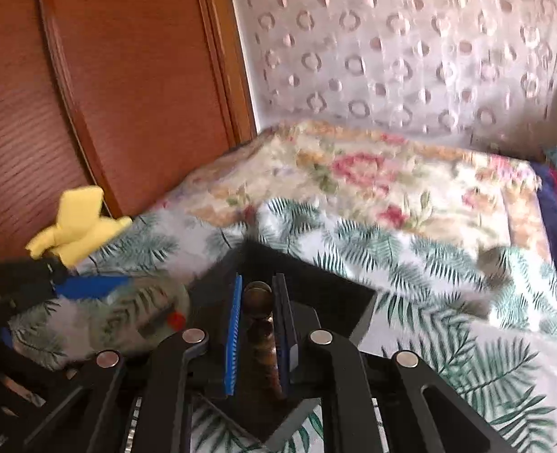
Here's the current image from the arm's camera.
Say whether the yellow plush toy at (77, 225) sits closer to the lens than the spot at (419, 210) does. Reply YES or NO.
YES
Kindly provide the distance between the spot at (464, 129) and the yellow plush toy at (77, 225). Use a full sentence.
The real-world distance between the spot at (464, 129) and the yellow plush toy at (77, 225) is approximately 208.9 centimeters.
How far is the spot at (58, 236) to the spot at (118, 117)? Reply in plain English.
Straight-line distance, the spot at (58, 236) to the spot at (118, 117): 49.6 centimeters.
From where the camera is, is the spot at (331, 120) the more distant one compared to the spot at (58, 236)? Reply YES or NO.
YES
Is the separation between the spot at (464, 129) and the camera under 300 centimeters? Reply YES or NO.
YES
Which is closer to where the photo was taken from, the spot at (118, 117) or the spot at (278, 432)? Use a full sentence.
Depth-wise, of the spot at (118, 117) and the spot at (278, 432), the nearer is the spot at (278, 432).
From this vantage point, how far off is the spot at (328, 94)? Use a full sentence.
The distance from the camera to the spot at (328, 94) is 186.3 centimeters.
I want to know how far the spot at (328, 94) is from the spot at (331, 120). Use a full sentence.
The spot at (331, 120) lies at a distance from the spot at (328, 94) of about 20.7 centimeters.
